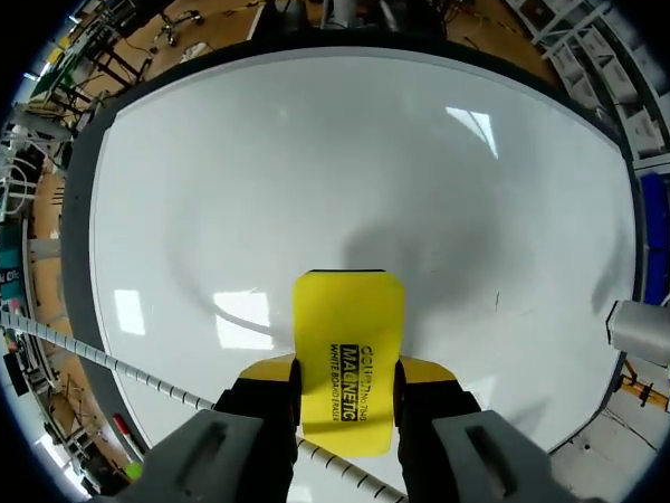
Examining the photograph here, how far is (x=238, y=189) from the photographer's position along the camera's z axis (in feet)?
0.555

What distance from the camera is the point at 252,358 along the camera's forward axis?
0.171 meters

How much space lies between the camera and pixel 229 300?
17.1 centimetres

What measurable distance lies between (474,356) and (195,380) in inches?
10.26

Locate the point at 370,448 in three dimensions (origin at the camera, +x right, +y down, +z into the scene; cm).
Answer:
(1.7, 10.7, 9.4)

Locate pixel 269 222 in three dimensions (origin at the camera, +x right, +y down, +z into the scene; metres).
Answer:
(-0.048, -0.021, 0.169)

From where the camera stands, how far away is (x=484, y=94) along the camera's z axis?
0.160 meters

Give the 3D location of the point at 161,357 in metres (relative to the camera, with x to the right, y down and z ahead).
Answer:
(-0.180, 0.106, 0.175)

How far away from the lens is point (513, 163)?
0.531 ft

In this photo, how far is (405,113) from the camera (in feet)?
0.538

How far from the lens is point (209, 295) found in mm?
171

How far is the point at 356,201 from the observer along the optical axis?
0.547 feet

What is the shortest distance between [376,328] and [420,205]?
0.107 meters

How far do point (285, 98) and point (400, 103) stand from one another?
97 millimetres

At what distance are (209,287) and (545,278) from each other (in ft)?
1.021

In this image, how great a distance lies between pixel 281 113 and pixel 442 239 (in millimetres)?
164

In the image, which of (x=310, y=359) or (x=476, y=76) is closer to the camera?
(x=310, y=359)

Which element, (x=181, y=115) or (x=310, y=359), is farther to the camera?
(x=181, y=115)

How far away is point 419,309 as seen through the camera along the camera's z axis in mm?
167

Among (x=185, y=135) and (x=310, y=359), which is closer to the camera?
(x=310, y=359)

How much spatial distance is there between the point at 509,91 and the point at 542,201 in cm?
13.0
